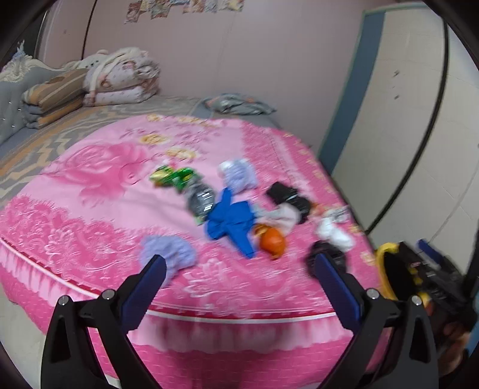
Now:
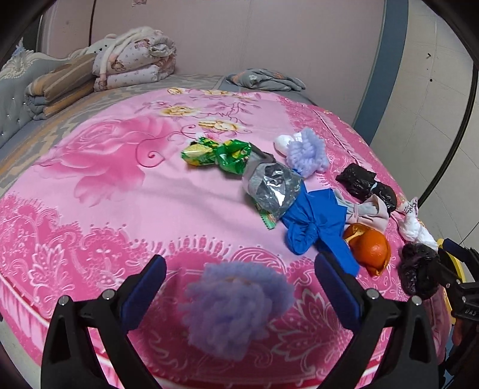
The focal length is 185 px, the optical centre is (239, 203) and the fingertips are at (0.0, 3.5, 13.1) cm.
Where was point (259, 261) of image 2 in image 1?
[185, 240]
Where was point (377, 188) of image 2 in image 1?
[292, 200]
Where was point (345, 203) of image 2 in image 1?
[259, 210]
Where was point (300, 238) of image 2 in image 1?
[212, 230]
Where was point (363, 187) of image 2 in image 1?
[281, 199]
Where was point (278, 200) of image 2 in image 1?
[203, 207]
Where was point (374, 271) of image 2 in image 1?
[275, 256]
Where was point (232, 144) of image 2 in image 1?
[181, 171]
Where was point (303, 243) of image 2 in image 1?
[214, 233]
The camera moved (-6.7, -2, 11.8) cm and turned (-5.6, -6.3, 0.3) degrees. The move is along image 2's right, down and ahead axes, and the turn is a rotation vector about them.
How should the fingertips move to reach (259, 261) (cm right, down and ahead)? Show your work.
Same point in image 1: (185, 240)
Lens distortion: too large to triangulate
Depth ≈ 15.3 cm
Right of the camera ≈ 1.7 cm
Down from the camera ≈ 5.0 cm
From the fingertips = (right, down, depth) − fingertips = (1.7, 5.0, 15.3) − (0.0, 3.5, 13.1) = (1.7, 1.5, 2.2) cm
If I closed now, would that point be between the fingertips? no
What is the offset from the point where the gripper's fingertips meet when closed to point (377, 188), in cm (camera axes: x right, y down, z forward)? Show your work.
Same point in image 1: (292, 200)
Lens distortion: too large to triangulate
Depth ≈ 22.4 cm
Right of the camera ≈ 21.2 cm
Down from the camera ≈ -2.3 cm
From the fingertips = (right, down, depth) − fingertips = (21.2, -2.3, 22.4) − (0.0, 3.5, 13.1) = (21.2, -5.8, 9.3) cm
If I closed now, would that point be between the fingertips? no
